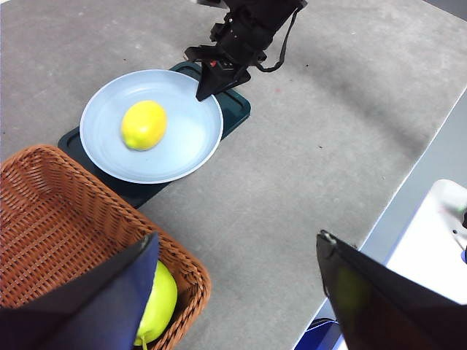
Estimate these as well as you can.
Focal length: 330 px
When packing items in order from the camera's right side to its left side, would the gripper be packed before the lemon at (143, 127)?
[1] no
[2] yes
2
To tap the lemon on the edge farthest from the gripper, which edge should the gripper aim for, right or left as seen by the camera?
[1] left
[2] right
1
